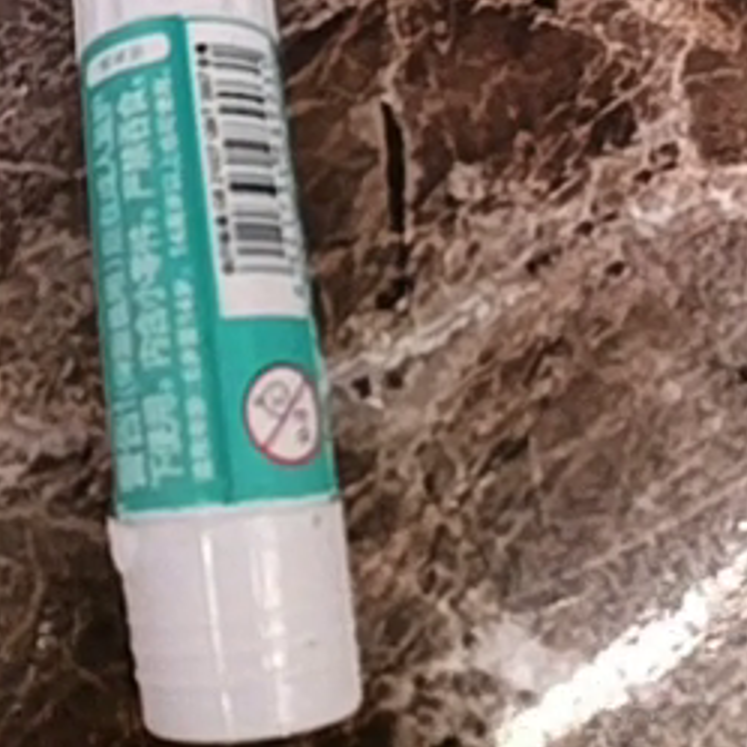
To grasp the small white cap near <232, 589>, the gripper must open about 2.2 centimetres.
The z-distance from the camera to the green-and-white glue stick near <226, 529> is 9.7 centimetres.
